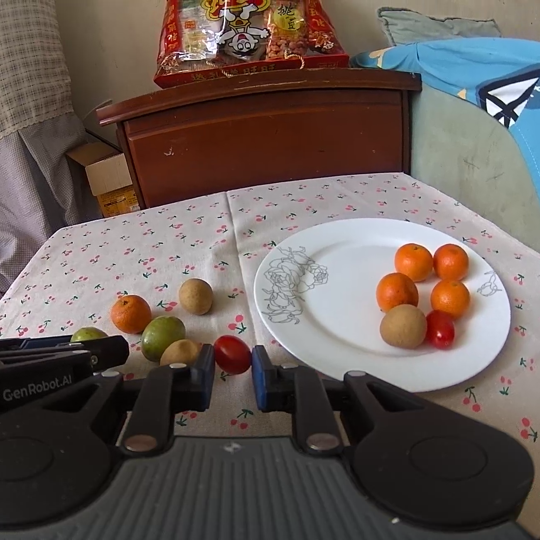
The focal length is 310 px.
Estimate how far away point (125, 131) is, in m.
0.42
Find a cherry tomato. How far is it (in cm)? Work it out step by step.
Location: (231, 351)
Endpoints: (231, 335), (234, 374)
Size in pixels = √((234 - 231)² + (374 - 335)²) = 39 px
Actual size ≈ 1.8 cm
Depth = focal length · actual size / size in pixels = 310 · 1.8 / 39 = 14.3 cm
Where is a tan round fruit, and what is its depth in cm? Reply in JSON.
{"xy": [402, 327], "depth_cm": 16.0}
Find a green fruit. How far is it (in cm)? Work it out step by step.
Location: (165, 329)
Endpoints: (142, 352), (179, 319)
Size in pixels = √((179 - 142)² + (352 - 319)²) = 50 px
Actual size ≈ 3.4 cm
Depth = focal length · actual size / size in pixels = 310 · 3.4 / 50 = 21.1 cm
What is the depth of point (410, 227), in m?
0.27
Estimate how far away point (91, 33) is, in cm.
60.0
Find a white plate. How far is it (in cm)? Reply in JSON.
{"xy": [315, 285], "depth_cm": 23.6}
